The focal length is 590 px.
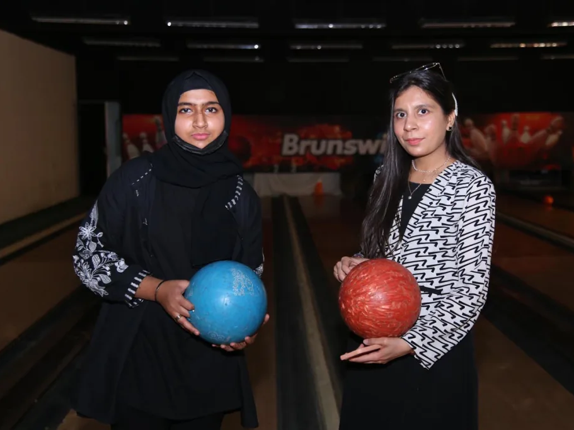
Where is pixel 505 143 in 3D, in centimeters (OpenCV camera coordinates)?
(406, -134, 1093)

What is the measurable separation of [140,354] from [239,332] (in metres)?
0.25

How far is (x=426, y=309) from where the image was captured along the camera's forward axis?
1.35 metres

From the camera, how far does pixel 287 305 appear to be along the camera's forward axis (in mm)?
4329

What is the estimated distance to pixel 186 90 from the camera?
145cm

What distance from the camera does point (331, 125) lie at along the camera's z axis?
10.9 m

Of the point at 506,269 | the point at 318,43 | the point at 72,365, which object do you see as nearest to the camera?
the point at 72,365

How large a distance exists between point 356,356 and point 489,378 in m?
2.00

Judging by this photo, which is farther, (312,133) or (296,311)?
(312,133)

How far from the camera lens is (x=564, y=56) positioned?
10.8 m

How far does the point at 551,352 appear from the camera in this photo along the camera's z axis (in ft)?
11.1

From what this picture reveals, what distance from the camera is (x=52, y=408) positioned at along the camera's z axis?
2768mm

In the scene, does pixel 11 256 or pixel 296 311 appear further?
pixel 11 256

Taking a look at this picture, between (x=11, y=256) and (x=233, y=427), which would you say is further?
(x=11, y=256)

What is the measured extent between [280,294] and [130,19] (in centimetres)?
416

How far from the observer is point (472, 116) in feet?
35.7

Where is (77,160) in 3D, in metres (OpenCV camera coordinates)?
(-3.55, -0.93, 10.15)

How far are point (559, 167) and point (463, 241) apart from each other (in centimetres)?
1079

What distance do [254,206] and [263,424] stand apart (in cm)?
139

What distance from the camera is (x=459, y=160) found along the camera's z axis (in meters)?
1.44

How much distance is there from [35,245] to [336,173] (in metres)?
6.12

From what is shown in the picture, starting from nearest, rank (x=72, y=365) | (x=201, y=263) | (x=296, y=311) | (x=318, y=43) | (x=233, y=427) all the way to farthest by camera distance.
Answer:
(x=201, y=263), (x=233, y=427), (x=72, y=365), (x=296, y=311), (x=318, y=43)

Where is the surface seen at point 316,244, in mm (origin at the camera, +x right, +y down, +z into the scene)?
(318, 318, 6358)
